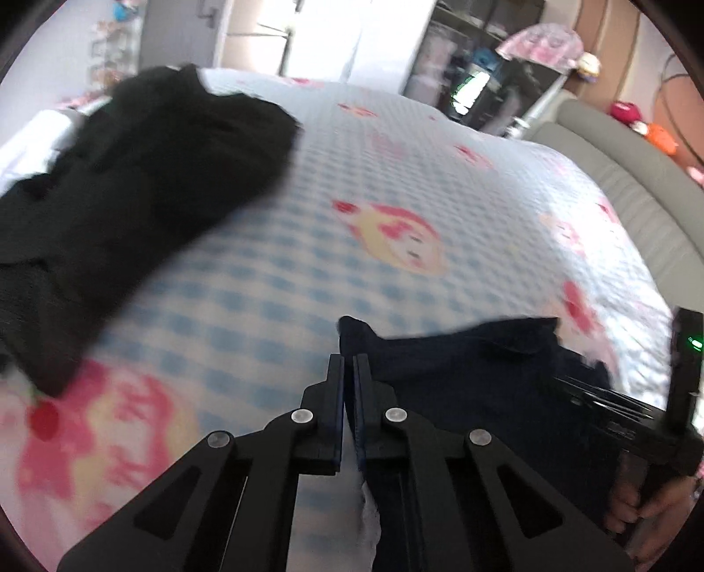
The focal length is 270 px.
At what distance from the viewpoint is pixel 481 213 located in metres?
0.400

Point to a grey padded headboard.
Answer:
(625, 176)

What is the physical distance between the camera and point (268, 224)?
24.5 cm

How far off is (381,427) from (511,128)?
164.3cm

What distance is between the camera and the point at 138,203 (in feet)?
0.404

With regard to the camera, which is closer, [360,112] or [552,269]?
[552,269]

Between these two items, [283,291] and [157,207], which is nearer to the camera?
[157,207]

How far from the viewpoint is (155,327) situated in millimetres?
140

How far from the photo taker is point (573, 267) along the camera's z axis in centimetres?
40.6

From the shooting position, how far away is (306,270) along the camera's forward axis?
0.215m

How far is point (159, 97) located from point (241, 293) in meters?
0.156

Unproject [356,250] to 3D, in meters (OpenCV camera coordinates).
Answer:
(0.010, -0.039, 0.252)

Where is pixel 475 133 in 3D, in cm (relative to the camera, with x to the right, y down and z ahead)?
(52.6, -63.8, 86.4)

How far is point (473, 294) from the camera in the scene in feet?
0.839

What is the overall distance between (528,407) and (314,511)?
0.511 ft

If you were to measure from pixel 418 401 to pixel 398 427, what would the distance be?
0.286ft

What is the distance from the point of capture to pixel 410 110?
0.804 m

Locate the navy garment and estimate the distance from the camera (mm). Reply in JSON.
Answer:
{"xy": [462, 374], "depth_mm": 157}

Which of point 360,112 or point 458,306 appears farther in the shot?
point 360,112
